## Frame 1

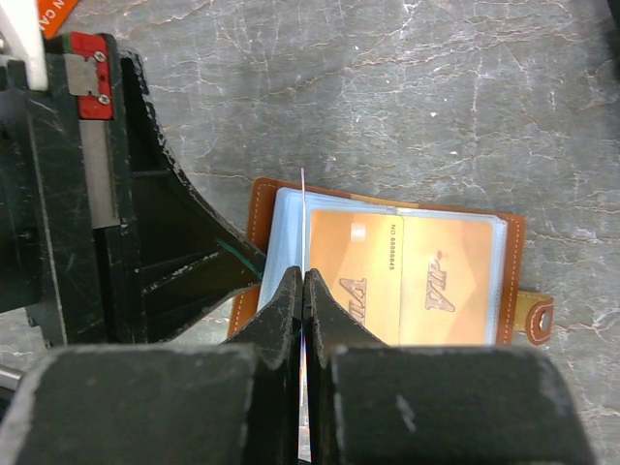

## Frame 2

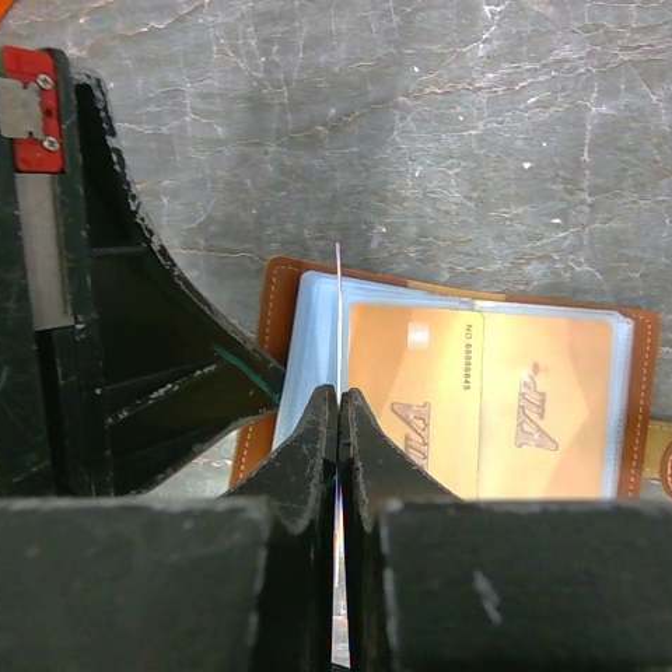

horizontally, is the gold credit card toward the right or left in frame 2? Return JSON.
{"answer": "right"}
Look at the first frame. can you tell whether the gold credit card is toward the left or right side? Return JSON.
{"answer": "right"}
